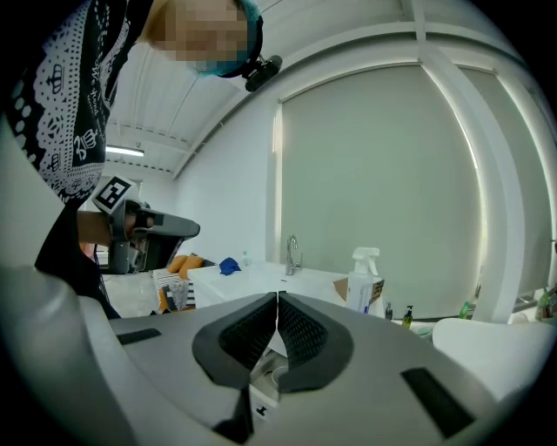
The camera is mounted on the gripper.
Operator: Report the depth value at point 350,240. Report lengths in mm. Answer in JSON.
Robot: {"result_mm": 806}
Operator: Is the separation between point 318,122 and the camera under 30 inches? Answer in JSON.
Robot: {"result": false}
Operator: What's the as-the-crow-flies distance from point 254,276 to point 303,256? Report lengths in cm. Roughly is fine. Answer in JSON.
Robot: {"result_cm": 41}
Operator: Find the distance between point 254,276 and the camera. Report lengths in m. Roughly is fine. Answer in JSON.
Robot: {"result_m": 0.81}
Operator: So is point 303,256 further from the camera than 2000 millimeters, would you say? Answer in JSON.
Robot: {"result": false}
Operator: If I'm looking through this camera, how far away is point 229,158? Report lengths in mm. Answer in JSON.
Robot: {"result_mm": 1443}
